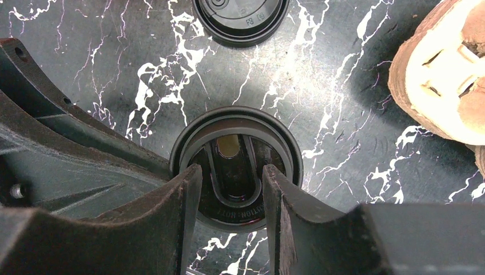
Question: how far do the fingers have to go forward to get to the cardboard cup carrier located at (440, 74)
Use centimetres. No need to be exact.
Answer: 10

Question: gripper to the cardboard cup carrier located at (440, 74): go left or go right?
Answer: right

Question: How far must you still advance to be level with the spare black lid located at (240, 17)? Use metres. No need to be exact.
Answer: 0.13

